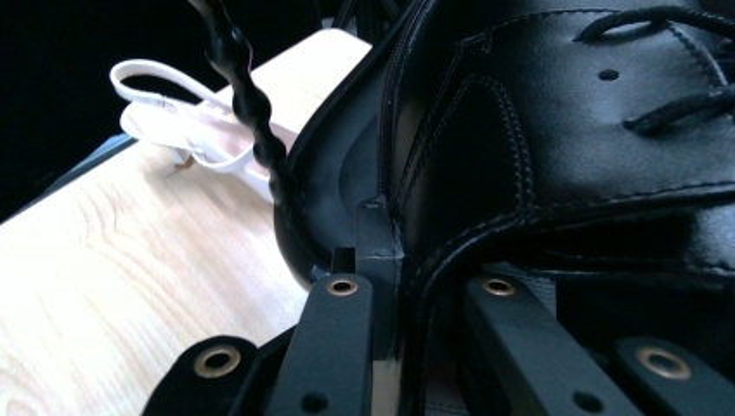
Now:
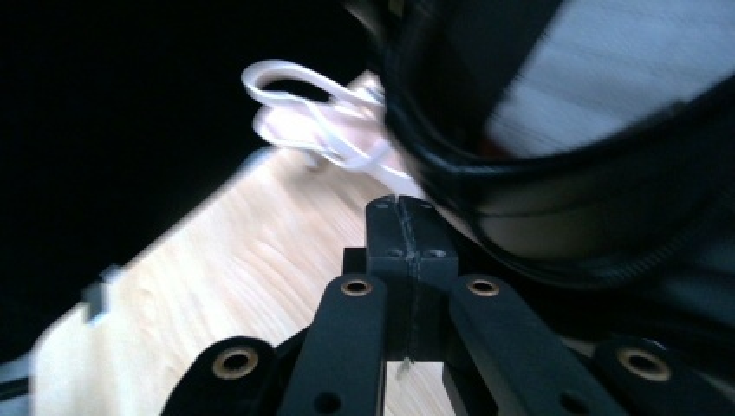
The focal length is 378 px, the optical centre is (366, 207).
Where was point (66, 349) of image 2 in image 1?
out of view
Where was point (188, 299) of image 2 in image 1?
[26, 295]
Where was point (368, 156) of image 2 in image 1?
[235, 161]
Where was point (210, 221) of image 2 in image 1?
[56, 211]
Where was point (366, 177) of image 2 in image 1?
[231, 177]
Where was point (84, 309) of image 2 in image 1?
out of view
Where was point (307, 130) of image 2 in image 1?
[177, 131]
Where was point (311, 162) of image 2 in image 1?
[178, 158]
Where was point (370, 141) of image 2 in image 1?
[237, 146]
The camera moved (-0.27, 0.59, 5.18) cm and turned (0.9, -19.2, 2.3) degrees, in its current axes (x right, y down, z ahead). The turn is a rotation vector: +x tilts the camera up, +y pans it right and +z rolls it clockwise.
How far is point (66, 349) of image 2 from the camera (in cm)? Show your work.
Match in image 1: out of view, so can't triangulate
Estimated depth ≈ 35.4 cm
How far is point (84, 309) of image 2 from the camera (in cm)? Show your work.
Match in image 1: out of view, so can't triangulate
Estimated depth ≈ 37.7 cm
